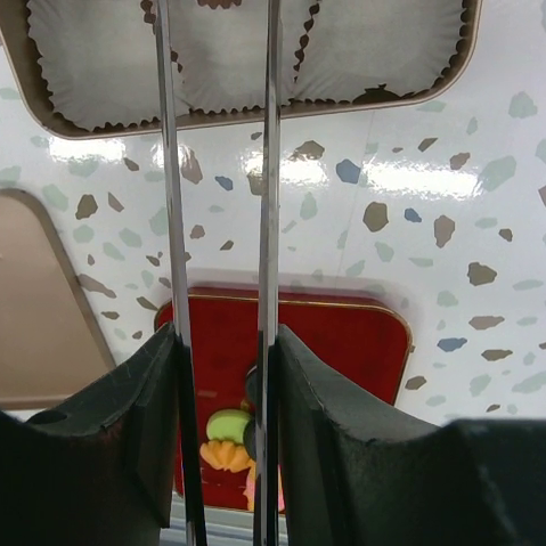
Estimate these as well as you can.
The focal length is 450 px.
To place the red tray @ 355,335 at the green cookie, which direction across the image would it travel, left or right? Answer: left
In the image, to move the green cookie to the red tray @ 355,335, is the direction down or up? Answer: up
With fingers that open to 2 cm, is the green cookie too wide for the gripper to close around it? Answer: Yes.
